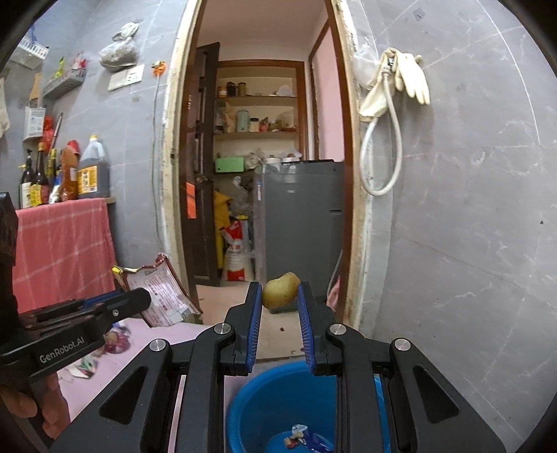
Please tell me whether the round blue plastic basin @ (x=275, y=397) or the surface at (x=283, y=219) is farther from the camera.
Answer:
The surface at (x=283, y=219).
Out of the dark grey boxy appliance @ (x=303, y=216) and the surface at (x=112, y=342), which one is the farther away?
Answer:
The dark grey boxy appliance @ (x=303, y=216).
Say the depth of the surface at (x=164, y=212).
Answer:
About 68.1 cm.
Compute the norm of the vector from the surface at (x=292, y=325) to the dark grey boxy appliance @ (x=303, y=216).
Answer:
About 59.8 cm.
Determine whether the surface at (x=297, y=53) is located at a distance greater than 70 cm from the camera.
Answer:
Yes.
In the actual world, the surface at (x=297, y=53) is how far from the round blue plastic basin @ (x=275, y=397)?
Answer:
About 248.6 cm.
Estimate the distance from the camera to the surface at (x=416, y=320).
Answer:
About 57.6 cm.
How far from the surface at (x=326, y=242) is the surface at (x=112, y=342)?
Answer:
About 108.8 cm.
